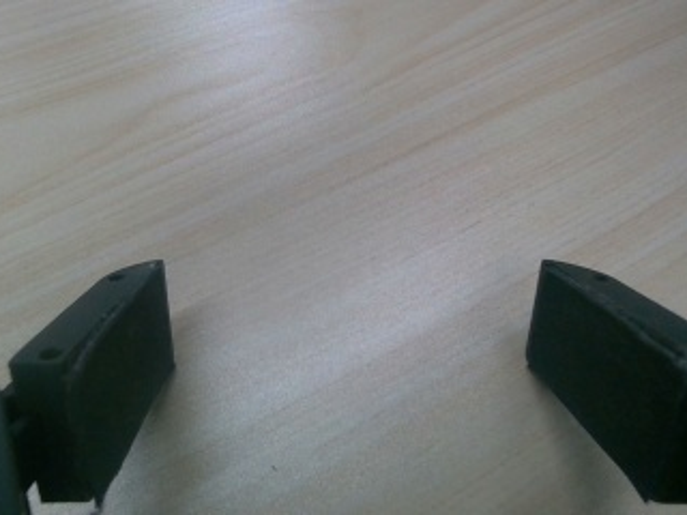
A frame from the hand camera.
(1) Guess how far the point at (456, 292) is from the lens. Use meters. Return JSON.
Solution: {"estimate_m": 0.120}
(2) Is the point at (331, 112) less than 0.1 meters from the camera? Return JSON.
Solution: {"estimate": false}
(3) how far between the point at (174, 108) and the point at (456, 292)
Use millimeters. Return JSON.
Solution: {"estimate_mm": 101}
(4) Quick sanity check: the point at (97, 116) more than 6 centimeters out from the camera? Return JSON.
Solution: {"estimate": true}
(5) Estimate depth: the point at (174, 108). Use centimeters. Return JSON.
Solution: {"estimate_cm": 14.2}
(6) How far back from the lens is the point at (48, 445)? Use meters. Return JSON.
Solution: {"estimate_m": 0.058}
